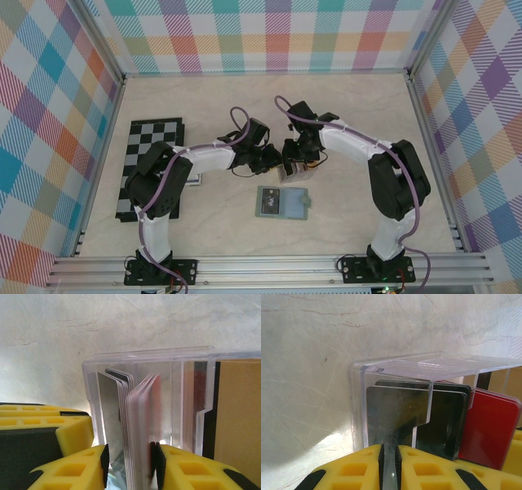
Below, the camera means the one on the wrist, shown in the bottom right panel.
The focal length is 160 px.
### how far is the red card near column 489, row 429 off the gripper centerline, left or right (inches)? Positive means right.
2.3

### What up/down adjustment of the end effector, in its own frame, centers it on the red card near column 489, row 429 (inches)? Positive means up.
0.5

